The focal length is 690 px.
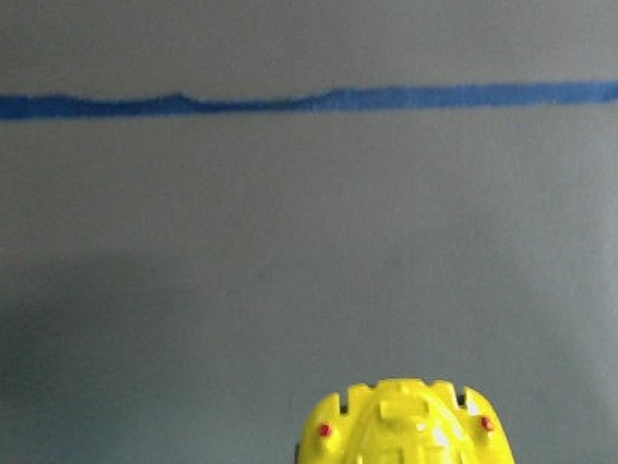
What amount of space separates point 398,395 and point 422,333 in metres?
0.154

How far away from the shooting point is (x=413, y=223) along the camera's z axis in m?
0.290

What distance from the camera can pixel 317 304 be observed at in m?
0.290

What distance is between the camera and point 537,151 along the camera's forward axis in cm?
29.1

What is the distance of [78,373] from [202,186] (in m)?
0.091

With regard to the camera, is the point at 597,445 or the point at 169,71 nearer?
the point at 169,71

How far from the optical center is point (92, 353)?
287 mm

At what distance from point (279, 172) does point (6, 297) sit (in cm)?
11.9

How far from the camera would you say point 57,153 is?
280 millimetres

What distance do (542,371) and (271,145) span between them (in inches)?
6.01

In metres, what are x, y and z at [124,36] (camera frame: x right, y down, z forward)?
(-0.073, -0.078, 0.278)

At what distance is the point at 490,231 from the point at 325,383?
0.096 m

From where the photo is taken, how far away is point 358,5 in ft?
0.928

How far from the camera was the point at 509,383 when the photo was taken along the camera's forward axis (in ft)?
0.977

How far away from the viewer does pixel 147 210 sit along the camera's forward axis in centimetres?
28.4

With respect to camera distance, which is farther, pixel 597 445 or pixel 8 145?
pixel 597 445

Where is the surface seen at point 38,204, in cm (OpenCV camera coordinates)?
(-10.7, -1.1, 28.1)

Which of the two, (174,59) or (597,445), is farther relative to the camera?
(597,445)

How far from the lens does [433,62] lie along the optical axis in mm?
286

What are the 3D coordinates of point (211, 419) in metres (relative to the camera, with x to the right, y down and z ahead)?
(-0.040, 0.078, 0.291)

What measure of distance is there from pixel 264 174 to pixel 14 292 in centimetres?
11.0
